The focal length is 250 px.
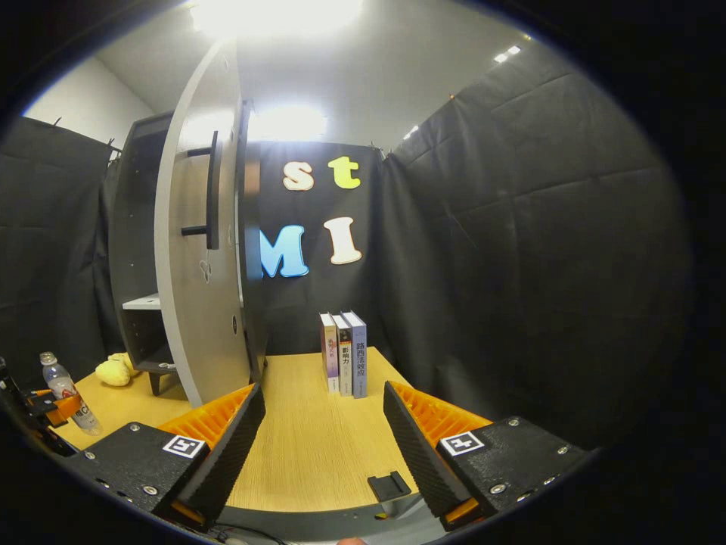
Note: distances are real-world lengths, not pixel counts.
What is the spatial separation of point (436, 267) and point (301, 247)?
0.247 metres

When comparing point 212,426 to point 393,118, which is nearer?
point 212,426

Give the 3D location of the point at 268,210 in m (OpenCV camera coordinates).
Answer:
(-0.177, -0.138, 0.426)

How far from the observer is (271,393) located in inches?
9.61

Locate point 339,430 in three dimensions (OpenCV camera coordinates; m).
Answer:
(-0.015, 0.172, 0.186)

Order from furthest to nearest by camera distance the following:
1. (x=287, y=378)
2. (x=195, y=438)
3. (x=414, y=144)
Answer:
(x=414, y=144) → (x=287, y=378) → (x=195, y=438)

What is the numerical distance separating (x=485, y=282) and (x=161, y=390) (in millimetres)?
460

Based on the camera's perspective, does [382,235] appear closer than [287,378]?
No

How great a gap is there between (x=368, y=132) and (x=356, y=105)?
22.6 cm

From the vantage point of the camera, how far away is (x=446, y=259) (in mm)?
360

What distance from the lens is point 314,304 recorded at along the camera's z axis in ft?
1.423

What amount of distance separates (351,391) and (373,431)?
7.0 centimetres

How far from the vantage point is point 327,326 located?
0.754 feet

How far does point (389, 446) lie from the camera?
16.1 centimetres

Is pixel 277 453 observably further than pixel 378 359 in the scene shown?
No

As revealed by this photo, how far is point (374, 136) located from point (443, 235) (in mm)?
938

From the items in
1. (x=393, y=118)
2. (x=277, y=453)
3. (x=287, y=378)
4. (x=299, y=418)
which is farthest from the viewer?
(x=393, y=118)

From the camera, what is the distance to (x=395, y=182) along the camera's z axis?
47.2 centimetres

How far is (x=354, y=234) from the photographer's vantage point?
477 millimetres

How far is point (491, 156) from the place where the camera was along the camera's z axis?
0.247 metres

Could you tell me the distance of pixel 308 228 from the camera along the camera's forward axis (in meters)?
0.451

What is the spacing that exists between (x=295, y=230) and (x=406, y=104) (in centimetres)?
81.2

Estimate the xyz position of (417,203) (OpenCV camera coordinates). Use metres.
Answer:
(0.101, -0.139, 0.411)
